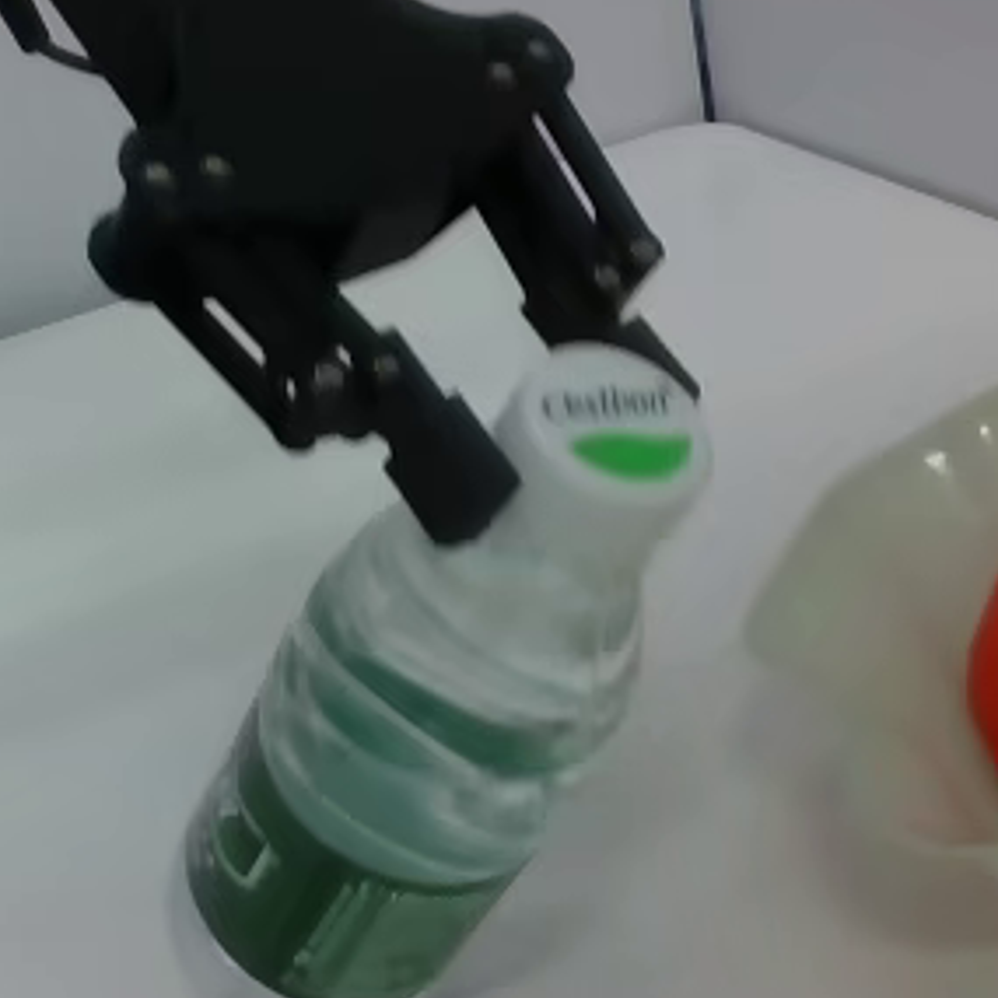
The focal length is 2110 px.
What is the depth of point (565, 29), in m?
0.92
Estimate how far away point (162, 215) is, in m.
0.34
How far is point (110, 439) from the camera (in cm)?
77.0
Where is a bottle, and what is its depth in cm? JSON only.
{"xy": [446, 684], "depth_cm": 36.2}
